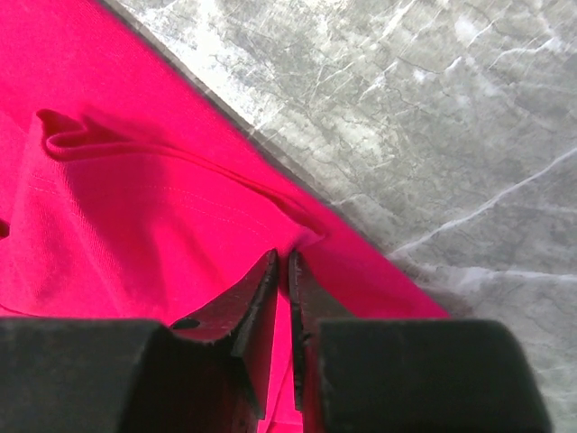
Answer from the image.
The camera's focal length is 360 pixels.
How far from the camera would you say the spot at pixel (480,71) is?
Approx. 11.8 centimetres.
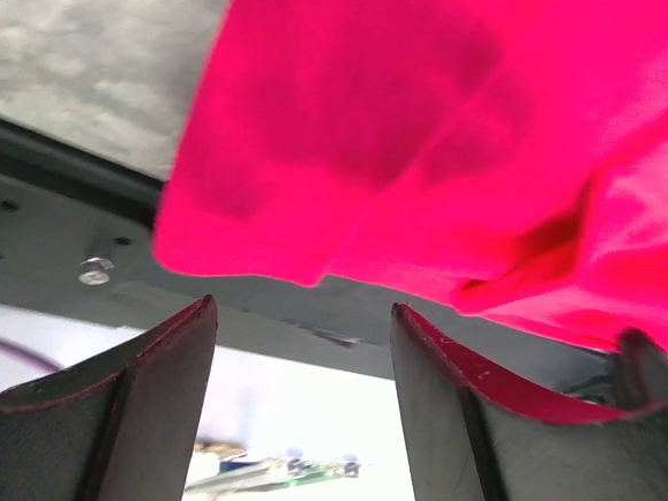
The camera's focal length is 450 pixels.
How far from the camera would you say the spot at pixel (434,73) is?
Approx. 12.9 centimetres.
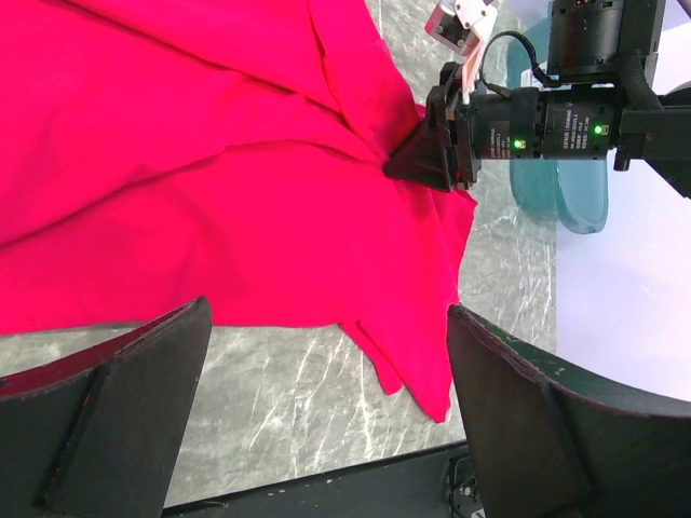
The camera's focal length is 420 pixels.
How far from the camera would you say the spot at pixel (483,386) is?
Approx. 10.9 centimetres.
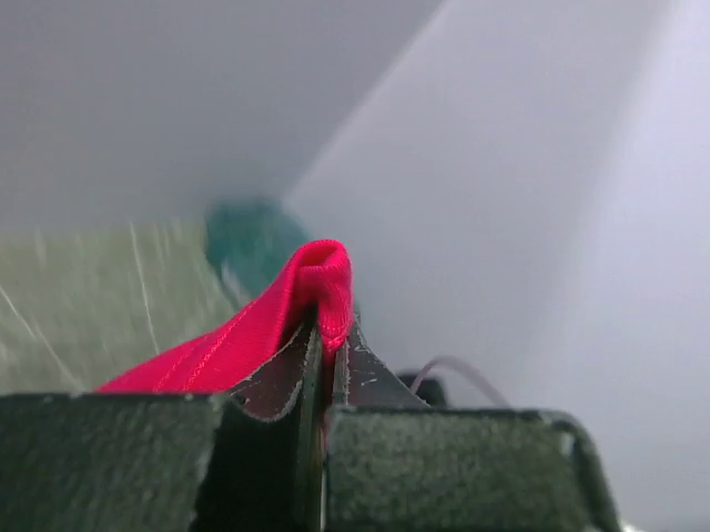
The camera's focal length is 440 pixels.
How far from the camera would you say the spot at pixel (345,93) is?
Approx. 84.2 centimetres.
